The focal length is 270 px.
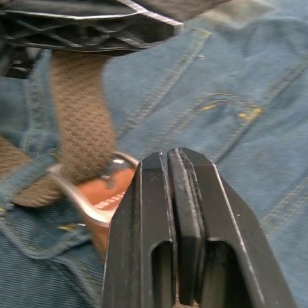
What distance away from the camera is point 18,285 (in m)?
0.151

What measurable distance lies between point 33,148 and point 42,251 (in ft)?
0.235

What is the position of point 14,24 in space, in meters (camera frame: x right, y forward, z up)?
(-0.054, 0.101, 0.050)

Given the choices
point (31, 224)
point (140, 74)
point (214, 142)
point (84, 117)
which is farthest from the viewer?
point (140, 74)

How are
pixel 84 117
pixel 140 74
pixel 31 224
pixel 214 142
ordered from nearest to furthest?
1. pixel 84 117
2. pixel 31 224
3. pixel 214 142
4. pixel 140 74

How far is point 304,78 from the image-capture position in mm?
226

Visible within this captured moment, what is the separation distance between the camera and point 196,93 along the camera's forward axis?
0.226 meters

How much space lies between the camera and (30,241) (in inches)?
6.12

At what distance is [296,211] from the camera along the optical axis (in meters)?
0.165

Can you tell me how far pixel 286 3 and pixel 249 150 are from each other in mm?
204

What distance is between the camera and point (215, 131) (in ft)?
0.660

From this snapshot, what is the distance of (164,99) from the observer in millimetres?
223

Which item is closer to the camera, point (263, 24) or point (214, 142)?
point (214, 142)

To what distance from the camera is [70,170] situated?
12.7cm

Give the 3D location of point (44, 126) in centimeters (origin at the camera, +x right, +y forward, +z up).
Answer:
(-8.2, 19.9, 2.0)

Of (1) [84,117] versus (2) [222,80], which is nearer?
(1) [84,117]

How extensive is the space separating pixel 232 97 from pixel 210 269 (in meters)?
0.183

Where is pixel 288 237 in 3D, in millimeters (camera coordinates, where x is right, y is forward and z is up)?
(77, 157, -48)

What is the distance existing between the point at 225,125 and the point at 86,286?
5.59 inches

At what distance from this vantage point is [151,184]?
0.237 ft

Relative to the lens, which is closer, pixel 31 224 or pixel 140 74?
pixel 31 224

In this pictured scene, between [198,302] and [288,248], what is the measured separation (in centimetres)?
10.9

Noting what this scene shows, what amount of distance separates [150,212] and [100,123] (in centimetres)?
6.9
